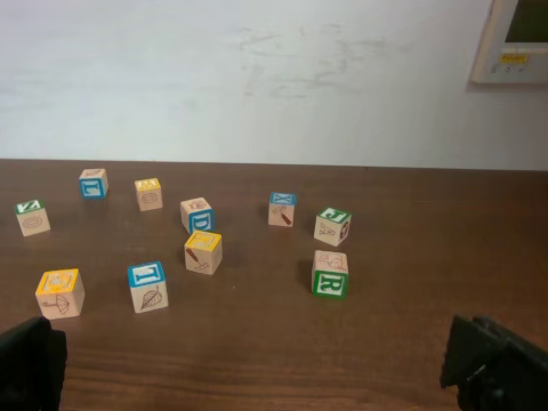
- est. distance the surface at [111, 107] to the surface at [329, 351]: 0.484 m
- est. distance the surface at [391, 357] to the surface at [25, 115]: 0.623 m
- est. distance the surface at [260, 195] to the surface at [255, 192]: 0.011 m
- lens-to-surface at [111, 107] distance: 0.565 m
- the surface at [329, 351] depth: 0.303 m
